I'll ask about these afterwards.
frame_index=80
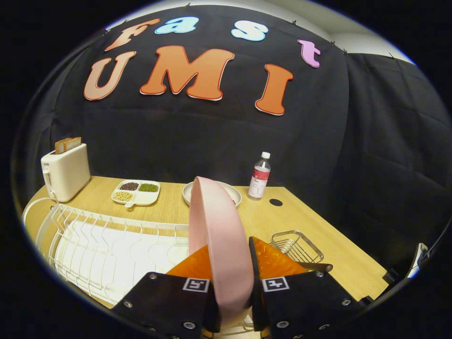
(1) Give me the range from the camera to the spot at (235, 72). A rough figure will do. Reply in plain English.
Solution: The spot at (235, 72) sits about 52cm away.
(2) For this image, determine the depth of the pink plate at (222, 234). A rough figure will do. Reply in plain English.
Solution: It's about 9cm away.
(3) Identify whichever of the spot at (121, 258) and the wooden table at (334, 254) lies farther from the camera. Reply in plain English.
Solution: That's the wooden table at (334, 254).
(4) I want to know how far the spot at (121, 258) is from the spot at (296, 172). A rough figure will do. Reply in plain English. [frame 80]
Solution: Roughly 81cm in a straight line.
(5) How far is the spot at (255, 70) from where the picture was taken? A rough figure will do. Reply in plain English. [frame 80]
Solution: About 53cm from the camera.
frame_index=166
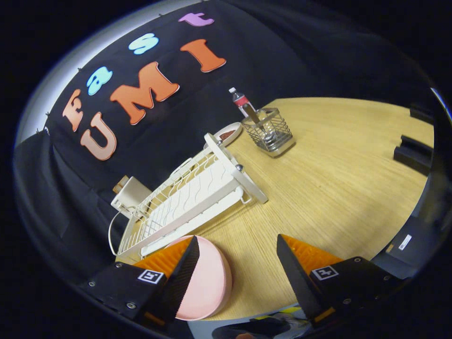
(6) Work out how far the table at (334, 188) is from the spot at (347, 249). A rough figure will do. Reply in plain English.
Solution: Somewhere around 11cm.
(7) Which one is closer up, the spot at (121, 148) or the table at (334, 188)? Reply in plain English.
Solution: That's the table at (334, 188).
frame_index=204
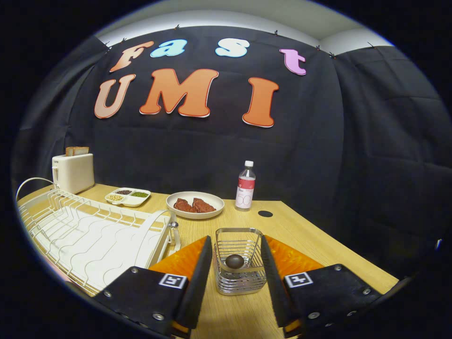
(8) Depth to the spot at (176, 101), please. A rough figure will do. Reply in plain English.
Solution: Estimated at 61cm.
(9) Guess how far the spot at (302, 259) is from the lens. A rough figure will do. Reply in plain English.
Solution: Maybe 8cm.
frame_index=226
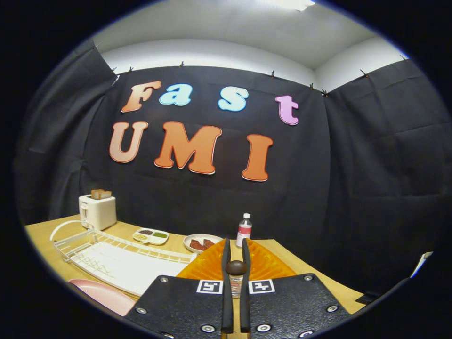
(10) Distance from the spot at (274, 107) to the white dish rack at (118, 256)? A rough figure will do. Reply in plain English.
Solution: About 119cm, straight-line.
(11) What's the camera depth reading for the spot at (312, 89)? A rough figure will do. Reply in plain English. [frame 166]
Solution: About 72cm from the camera.
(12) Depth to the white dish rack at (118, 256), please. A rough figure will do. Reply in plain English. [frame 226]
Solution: Estimated at 33cm.
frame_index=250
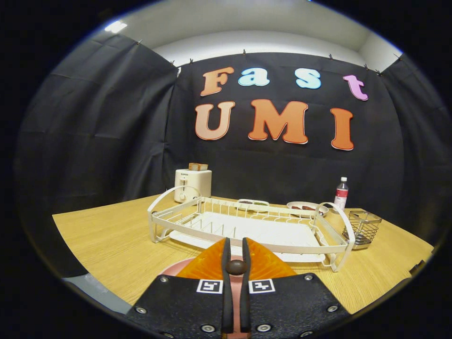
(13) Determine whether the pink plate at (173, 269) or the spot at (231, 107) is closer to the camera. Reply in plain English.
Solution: The pink plate at (173, 269), I think.
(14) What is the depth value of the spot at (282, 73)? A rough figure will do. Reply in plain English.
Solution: Maybe 82cm.
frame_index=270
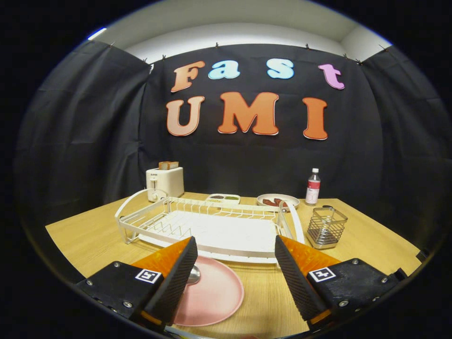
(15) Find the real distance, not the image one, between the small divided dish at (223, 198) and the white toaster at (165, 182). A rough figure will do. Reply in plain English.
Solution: That's roughly 28cm.
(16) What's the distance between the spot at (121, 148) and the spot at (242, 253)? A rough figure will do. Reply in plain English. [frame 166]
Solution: Roughly 89cm in a straight line.
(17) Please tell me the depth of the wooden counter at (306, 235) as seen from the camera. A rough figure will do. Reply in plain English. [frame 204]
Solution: About 33cm from the camera.
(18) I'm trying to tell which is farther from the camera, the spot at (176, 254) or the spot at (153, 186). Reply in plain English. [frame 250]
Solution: The spot at (153, 186) is further away.
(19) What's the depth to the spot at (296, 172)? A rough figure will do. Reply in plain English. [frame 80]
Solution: 74cm.
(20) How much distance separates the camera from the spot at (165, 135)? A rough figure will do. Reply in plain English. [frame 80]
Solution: Roughly 56cm.
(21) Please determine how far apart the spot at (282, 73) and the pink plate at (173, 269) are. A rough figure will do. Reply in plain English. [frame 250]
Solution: The distance is about 123cm.
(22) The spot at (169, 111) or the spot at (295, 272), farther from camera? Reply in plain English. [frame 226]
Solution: That would be the spot at (169, 111).
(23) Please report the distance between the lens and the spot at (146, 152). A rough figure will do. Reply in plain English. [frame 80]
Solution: Looks like 57cm.
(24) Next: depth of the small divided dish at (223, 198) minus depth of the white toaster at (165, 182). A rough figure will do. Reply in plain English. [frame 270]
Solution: By about 11cm.
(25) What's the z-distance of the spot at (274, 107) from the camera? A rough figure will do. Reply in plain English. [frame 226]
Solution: The depth is 91cm.
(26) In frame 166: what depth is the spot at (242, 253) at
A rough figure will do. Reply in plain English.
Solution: The camera is 19cm from the spot at (242, 253).
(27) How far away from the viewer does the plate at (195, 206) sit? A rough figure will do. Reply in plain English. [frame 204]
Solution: The plate at (195, 206) sits about 49cm away.
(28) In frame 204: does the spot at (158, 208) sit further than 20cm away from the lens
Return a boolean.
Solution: true
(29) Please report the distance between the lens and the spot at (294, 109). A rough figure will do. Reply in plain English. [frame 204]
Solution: The spot at (294, 109) sits about 66cm away.
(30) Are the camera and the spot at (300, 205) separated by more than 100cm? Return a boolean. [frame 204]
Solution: false
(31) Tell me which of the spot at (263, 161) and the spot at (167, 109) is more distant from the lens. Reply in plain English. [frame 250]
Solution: The spot at (167, 109).
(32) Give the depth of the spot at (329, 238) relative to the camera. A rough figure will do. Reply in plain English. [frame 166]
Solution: 13cm from the camera.
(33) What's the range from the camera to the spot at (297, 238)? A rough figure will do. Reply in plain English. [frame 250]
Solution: About 33cm from the camera.
